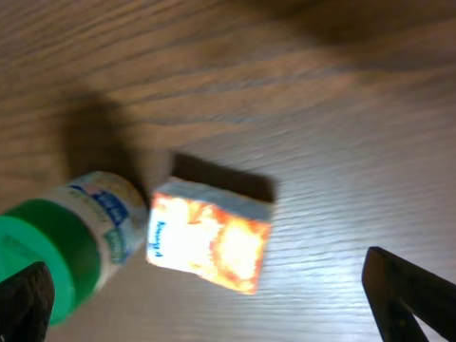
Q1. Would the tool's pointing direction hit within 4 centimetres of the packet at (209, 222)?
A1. yes

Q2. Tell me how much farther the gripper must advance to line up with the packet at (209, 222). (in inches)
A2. 3.0 inches

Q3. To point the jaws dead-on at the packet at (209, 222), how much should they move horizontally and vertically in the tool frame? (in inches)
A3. 0.2 inches to the right, then 1.1 inches down

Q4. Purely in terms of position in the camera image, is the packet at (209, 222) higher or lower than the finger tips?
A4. higher

